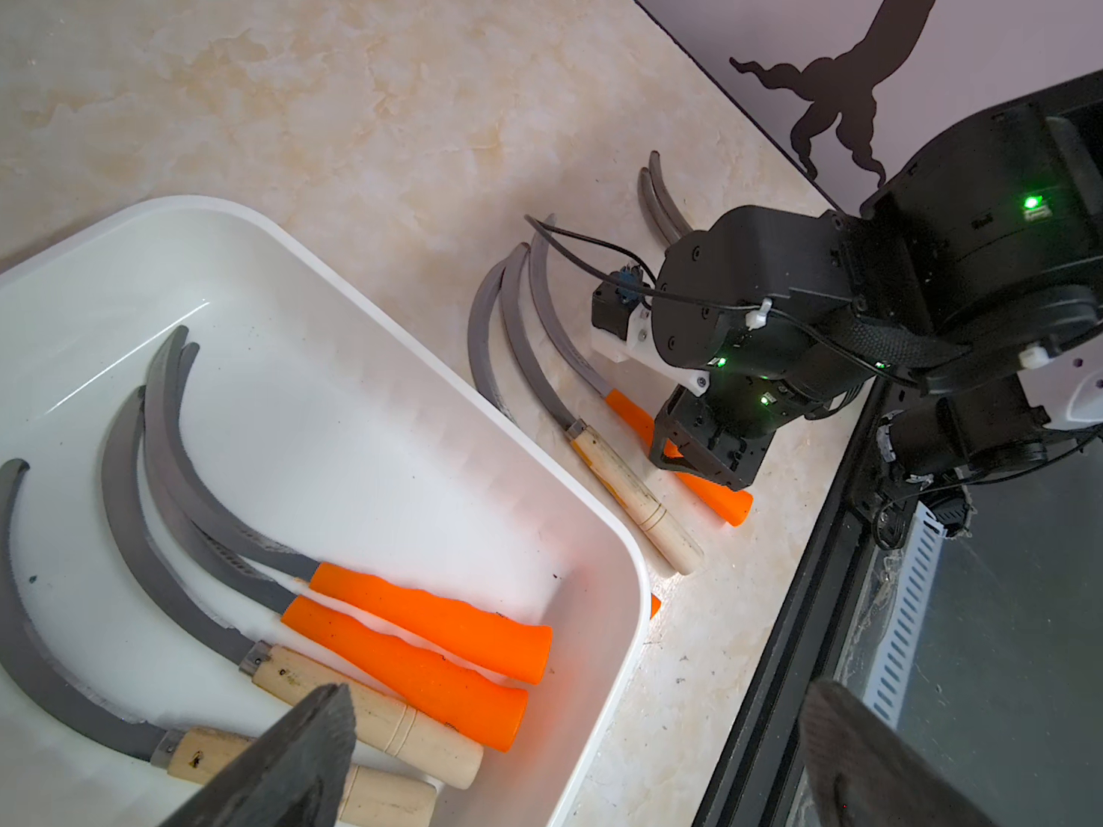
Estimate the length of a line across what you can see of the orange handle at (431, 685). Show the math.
Actual span ≈ 13.9 cm
Opposite edges: (286, 624), (520, 724)
Span in pixels = √((520 - 286)² + (724 - 624)²) = 254 px
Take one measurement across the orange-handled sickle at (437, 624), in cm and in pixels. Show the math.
Actual span ≈ 14.2 cm
Opposite edges: (311, 588), (547, 657)
Span in pixels = √((547 - 311)² + (657 - 588)²) = 246 px
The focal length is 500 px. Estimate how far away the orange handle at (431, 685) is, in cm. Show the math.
Depth = focal length × actual span / span in pixels = 500 × 13.9 / 254 = 27.4 cm
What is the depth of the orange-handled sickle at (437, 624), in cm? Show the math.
Depth = focal length × actual span / span in pixels = 500 × 14.2 / 246 = 28.9 cm
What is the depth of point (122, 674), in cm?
24.8
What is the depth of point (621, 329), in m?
0.333
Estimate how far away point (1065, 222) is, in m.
0.170
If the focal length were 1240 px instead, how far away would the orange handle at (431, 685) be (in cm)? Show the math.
Depth = focal length × actual span / span in pixels = 1240 × 13.9 / 254 = 67.9 cm
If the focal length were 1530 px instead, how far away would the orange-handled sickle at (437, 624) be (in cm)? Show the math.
Depth = focal length × actual span / span in pixels = 1530 × 14.2 / 246 = 88.3 cm
